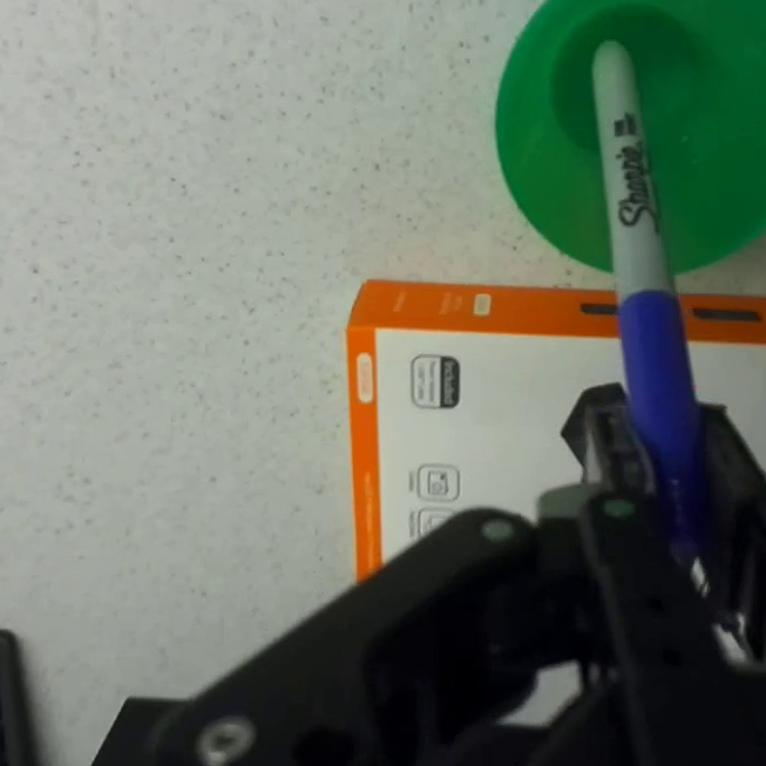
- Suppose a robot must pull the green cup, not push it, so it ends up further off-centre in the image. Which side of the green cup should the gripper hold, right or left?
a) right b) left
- a
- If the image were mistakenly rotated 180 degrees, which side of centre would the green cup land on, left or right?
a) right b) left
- b
